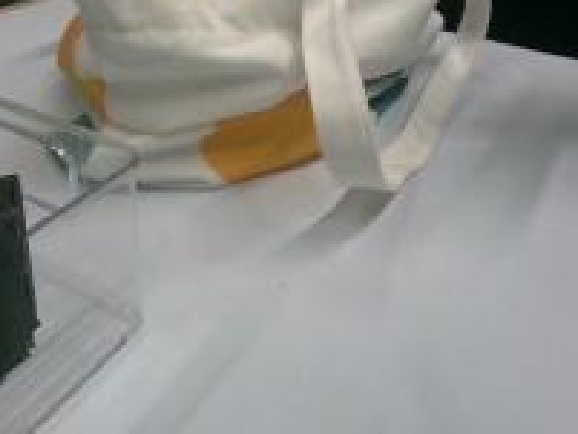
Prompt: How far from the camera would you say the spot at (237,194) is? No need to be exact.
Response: The spot at (237,194) sits about 0.33 meters away.

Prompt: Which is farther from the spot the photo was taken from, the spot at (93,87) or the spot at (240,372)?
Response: The spot at (93,87) is more distant.

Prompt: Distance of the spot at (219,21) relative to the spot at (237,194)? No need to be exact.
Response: Approximately 0.09 meters.

